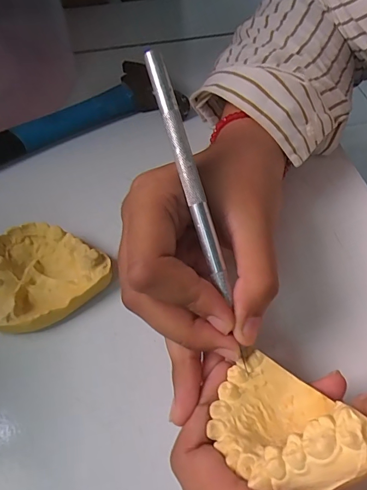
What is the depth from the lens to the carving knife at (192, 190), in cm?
15.8
